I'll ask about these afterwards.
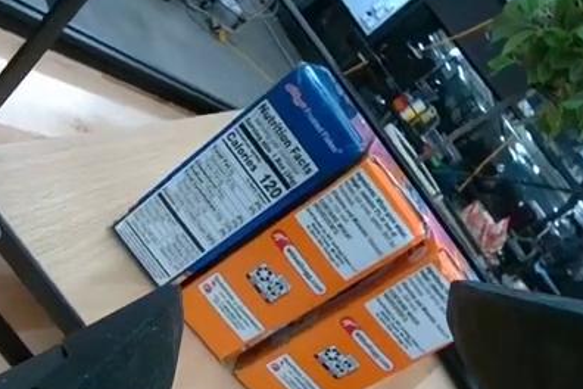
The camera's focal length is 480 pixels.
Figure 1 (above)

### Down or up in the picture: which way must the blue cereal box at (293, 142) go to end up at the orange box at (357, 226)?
down

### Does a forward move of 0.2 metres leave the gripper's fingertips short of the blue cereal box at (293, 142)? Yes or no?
no

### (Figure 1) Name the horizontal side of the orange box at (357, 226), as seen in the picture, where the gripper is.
left

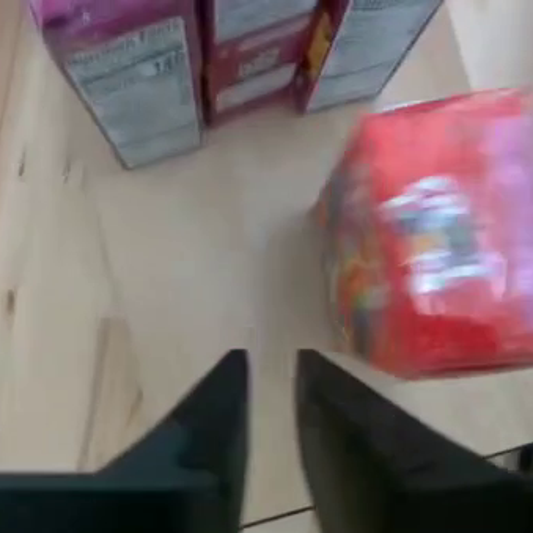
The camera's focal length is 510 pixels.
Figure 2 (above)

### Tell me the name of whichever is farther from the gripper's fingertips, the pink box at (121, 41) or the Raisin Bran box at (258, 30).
Raisin Bran box

